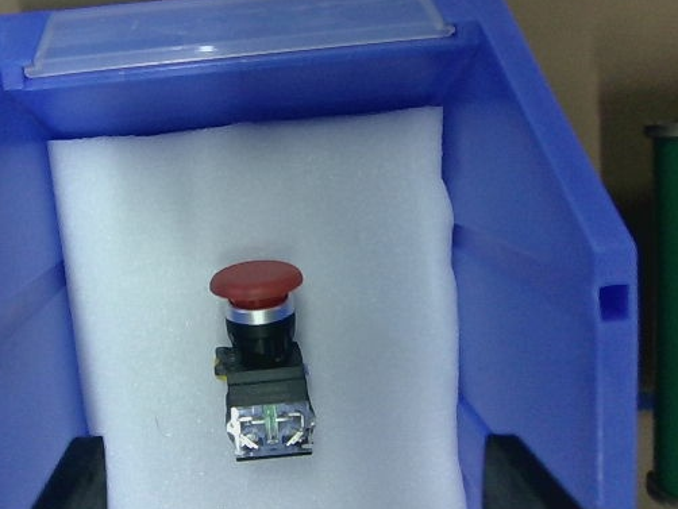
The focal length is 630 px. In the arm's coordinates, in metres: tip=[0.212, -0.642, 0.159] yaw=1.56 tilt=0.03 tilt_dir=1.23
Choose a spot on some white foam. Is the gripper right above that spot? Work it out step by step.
White foam: pixel (339, 197)
Where the gripper would land: (278, 338)
Error right in the picture ≈ 0.030 m
Error up in the picture ≈ 0.053 m
Picture right, in the arm's axes = (cos(yaw), sin(yaw)) = (cos(1.56), sin(1.56)) = (0.011, 1.000)
Picture up, in the arm's axes = (-sin(yaw), cos(yaw)) = (-1.000, 0.011)
Move = error right · picture right + error up · picture up = 0.030 · (0.011, 1.000) + 0.053 · (-1.000, 0.011) = (-0.053, 0.031) m
Target = tip + move = (0.212, -0.642) + (-0.053, 0.031) = (0.159, -0.611) m
Distance to move = √((-0.053)² + 0.031²) = 0.061 m
Lined up (within 0.02 m)? 0.061 ≥ 0.02, so no
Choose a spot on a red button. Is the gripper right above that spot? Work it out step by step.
Red button: pixel (262, 282)
Where the gripper would land: (278, 338)
Error right in the picture ≈ -0.005 m
Error up in the picture ≈ 0.023 m
Picture right, in the arm's axes = (cos(yaw), sin(yaw)) = (cos(1.56), sin(1.56)) = (0.011, 1.000)
Picture up, in the arm's axes = (-sin(yaw), cos(yaw)) = (-1.000, 0.011)
Move = error right · picture right + error up · picture up = -0.005 · (0.011, 1.000) + 0.023 · (-1.000, 0.011) = (-0.023, -0.005) m
Target = tip + move = (0.212, -0.642) + (-0.023, -0.005) = (0.189, -0.647) m
Distance to move = √((-0.023)² + (-0.005)²) = 0.024 m
Lined up (within 0.02 m)? 0.024 ≥ 0.02, so no
